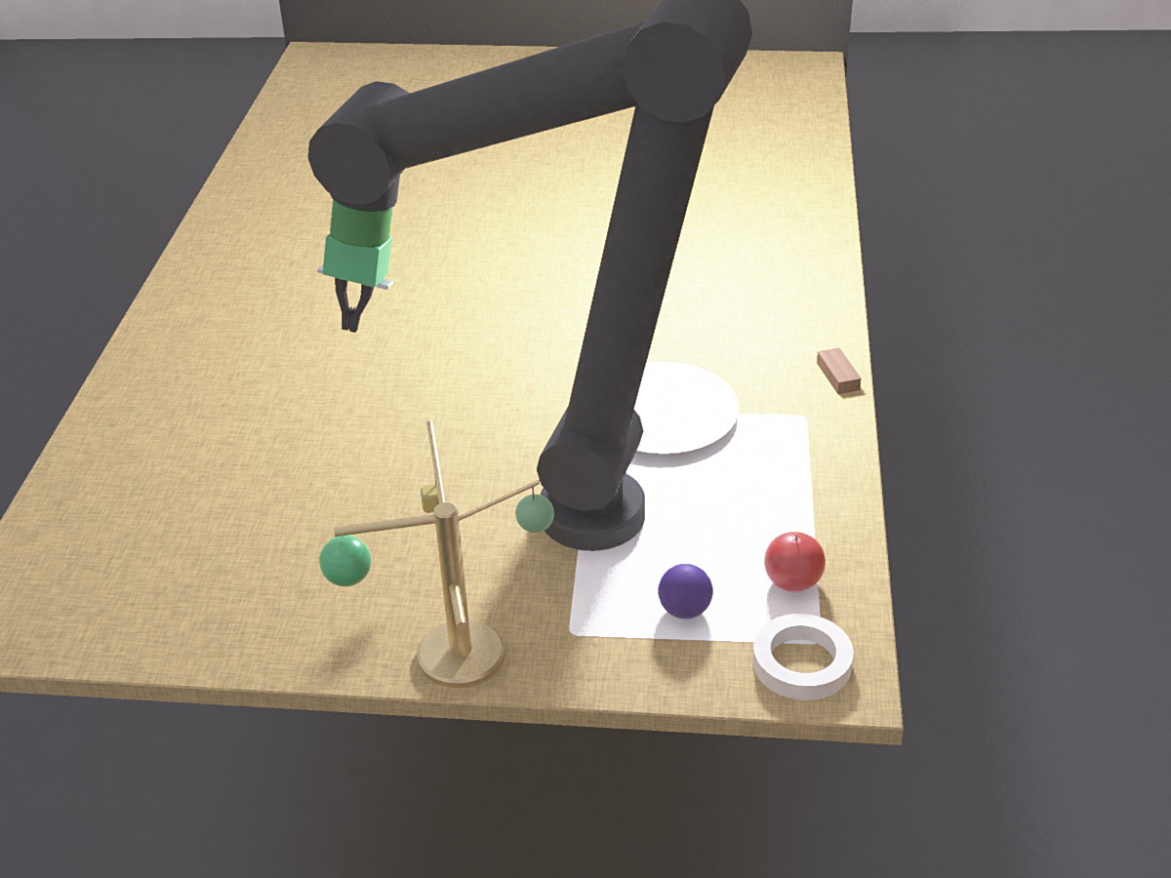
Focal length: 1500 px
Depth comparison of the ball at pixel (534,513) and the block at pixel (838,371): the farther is the block.
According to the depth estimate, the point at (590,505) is 1.87 m from the camera.
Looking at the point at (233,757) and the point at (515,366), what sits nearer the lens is the point at (515,366).
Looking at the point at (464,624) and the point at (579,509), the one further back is the point at (579,509).
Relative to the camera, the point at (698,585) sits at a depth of 1.77 m.
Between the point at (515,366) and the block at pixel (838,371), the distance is 0.47 m.
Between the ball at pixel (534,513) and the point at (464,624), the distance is 0.14 m.
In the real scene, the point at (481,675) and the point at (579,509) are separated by 0.28 m, point to point.
